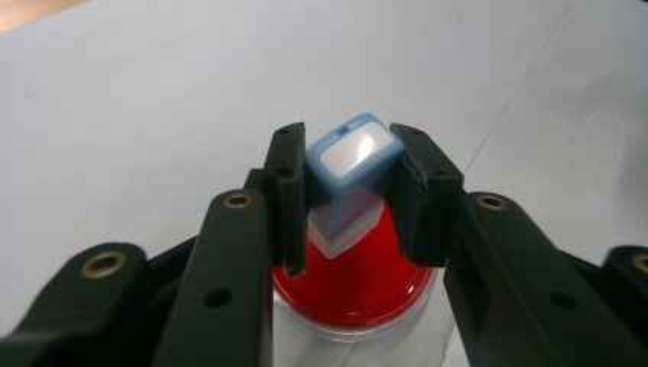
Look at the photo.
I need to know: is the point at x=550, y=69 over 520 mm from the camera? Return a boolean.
False
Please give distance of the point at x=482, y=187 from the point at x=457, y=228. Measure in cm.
About 12.2 cm apart.
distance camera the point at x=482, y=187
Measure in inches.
I'd estimate 7.2 in.
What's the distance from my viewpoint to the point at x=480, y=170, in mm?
189 mm, roughly.
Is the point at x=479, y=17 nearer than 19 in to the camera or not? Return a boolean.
True
